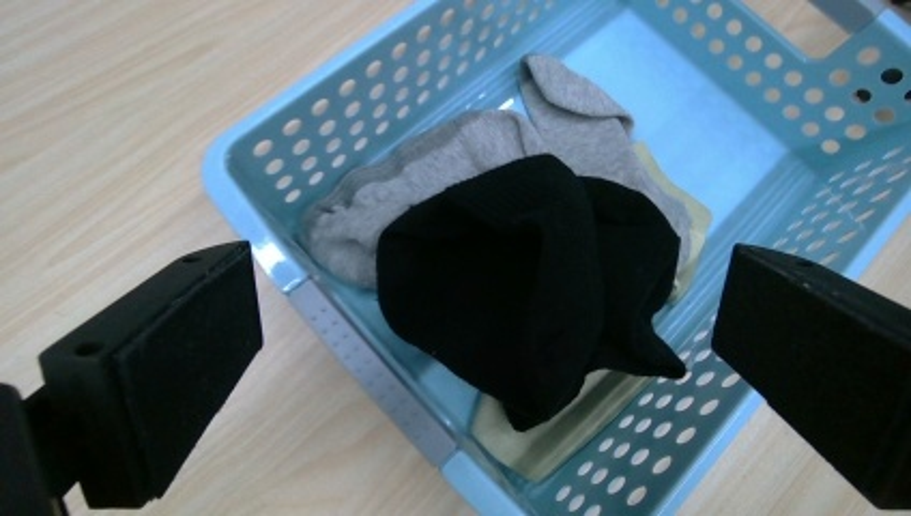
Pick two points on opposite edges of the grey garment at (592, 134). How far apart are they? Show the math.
Physical size ≈ 13.4 cm
Opposite edges: (523, 70), (688, 224)
Size in pixels = sqrt((688 - 523)^2 + (224 - 70)^2) = 226 px
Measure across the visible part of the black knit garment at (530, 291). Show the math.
Physical size ≈ 13.8 cm
Opposite edges: (400, 336), (678, 241)
Size in pixels = sqrt((678 - 400)^2 + (336 - 241)^2) = 294 px
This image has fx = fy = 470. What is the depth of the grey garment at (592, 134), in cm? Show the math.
Depth = focal length * physical size / size in pixels = 470 * 13.4 / 226 = 27.9 cm
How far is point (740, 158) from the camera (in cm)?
29.4
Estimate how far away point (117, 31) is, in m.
0.281
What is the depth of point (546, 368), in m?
0.171
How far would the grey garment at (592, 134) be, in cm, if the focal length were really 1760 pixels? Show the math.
Depth = focal length * physical size / size in pixels = 1760 * 13.4 / 226 = 104.4 cm
